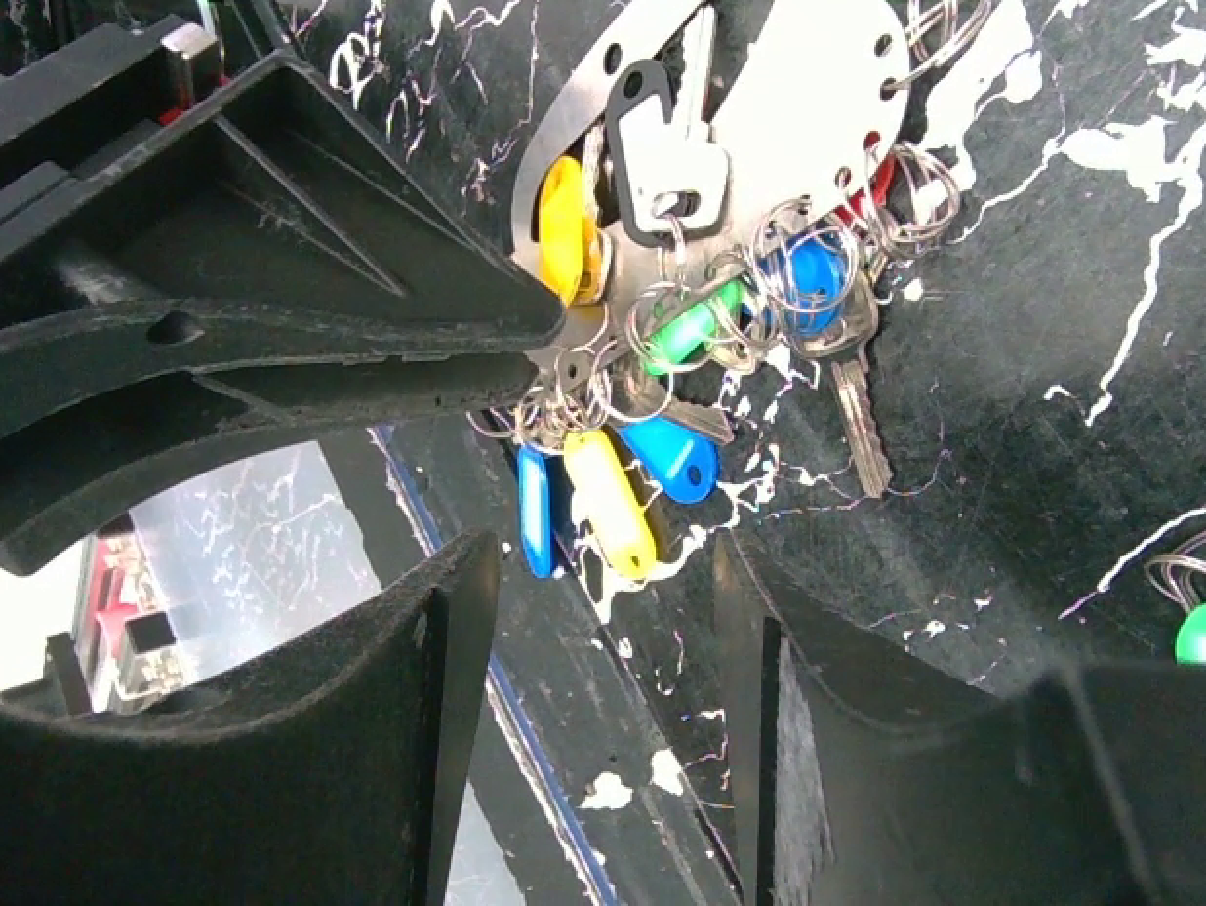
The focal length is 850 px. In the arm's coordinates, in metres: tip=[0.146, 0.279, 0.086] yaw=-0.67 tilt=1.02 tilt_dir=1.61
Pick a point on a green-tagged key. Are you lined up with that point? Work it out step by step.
Green-tagged key: pixel (693, 329)
Spot straight below the gripper: (830, 483)
Error right in the image ≈ -0.038 m
Error up in the image ≈ 0.035 m
Image right, in the arm's axes = (cos(yaw), sin(yaw)) = (cos(-0.67), sin(-0.67)) = (0.784, -0.621)
Image up, in the arm's axes = (-sin(yaw), cos(yaw)) = (0.621, 0.784)
Move = error right × image right + error up × image up = -0.038 × (0.784, -0.621) + 0.035 × (0.621, 0.784) = (-0.008, 0.051) m
Target = tip + move = (0.146, 0.279) + (-0.008, 0.051) = (0.138, 0.330) m
Distance to move = √((-0.008)² + 0.051²) = 0.052 m
Lined up (within 0.02 m)? 0.052 ≥ 0.02, so no
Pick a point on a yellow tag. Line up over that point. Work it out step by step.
Yellow tag: pixel (594, 471)
Spot straight below the gripper: (830, 483)
Error right in the image ≈ -0.077 m
Error up in the image ≈ -0.007 m
Image right, in the arm's axes = (cos(yaw), sin(yaw)) = (cos(-0.67), sin(-0.67)) = (0.784, -0.621)
Image up, in the arm's axes = (-sin(yaw), cos(yaw)) = (0.621, 0.784)
Move = error right × image right + error up × image up = -0.077 × (0.784, -0.621) + (-0.007) × (0.621, 0.784) = (-0.065, 0.042) m
Target = tip + move = (0.146, 0.279) + (-0.065, 0.042) = (0.081, 0.321) m
Distance to move = √((-0.065)² + 0.042²) = 0.077 m
Lined up before the move (within 0.02 m)? 0.077 ≥ 0.02, so no
